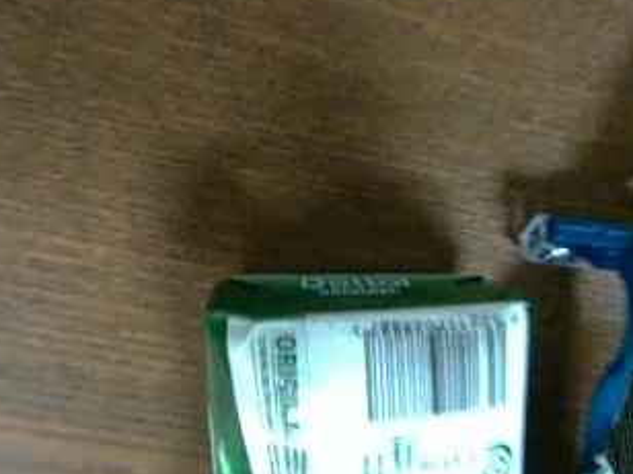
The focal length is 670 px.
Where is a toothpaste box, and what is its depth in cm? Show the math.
Pixel: (366, 362)
Opposite edges: (210, 409), (523, 409)
Apparent span = 523 - 210 = 313 px
Real span ≈ 5.4 cm
Distance from the camera = focal length · real span / apparent span = 670 · 5.4 / 313 = 11.6 cm
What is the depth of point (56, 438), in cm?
13.8
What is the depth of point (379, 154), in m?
0.139
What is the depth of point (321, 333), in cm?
10.9
